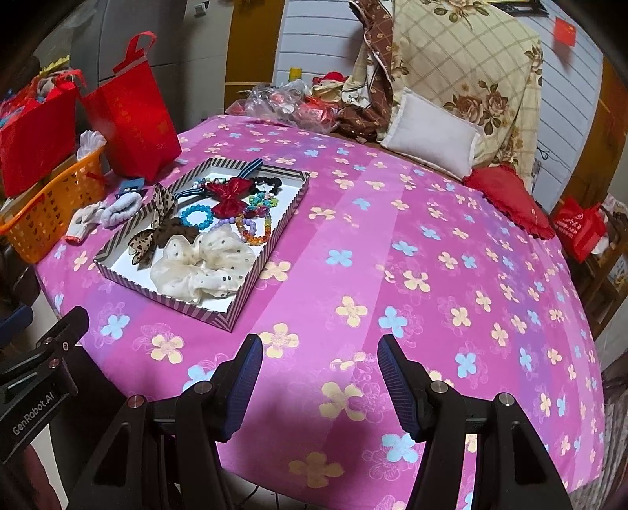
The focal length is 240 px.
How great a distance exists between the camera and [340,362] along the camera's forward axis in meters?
0.24

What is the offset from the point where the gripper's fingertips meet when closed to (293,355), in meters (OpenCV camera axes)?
(-0.024, 0.043, 0.109)

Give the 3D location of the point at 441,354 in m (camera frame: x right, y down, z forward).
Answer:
(0.155, 0.094, 0.260)

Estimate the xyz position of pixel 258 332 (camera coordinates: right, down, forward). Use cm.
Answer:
(-6.2, 5.8, 24.9)

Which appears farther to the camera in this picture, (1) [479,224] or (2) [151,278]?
(1) [479,224]

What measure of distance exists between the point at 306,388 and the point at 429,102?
1239 mm

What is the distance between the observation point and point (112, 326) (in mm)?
211

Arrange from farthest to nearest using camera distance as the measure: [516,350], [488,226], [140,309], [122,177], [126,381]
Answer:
[488,226] > [122,177] > [516,350] > [140,309] > [126,381]

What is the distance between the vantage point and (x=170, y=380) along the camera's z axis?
0.634 feet

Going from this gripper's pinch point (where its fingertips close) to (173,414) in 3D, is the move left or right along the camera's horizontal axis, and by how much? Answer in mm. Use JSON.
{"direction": "left", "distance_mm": 51}

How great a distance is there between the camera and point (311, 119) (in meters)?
0.82

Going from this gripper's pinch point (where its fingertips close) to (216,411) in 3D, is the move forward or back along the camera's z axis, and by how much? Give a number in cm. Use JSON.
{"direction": "back", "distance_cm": 6.2}

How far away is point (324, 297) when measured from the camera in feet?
0.96

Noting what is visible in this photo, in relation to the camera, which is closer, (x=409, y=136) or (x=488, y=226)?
(x=488, y=226)

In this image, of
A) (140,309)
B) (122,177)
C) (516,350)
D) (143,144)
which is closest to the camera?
(140,309)

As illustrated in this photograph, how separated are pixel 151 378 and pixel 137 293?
0.12 m

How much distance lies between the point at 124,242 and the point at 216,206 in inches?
6.40

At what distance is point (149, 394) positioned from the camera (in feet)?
0.58

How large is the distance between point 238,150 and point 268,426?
642 millimetres

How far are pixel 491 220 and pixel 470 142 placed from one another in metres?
0.56

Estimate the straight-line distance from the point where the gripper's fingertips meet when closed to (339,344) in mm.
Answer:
132

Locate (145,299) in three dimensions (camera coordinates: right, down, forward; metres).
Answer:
(-0.212, 0.027, 0.246)

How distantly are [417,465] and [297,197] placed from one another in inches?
15.70

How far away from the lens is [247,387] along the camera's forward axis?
0.299 ft

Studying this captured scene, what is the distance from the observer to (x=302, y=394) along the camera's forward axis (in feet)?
0.70

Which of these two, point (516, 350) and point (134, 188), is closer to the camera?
point (516, 350)

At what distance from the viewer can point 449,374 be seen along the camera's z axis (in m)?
0.24
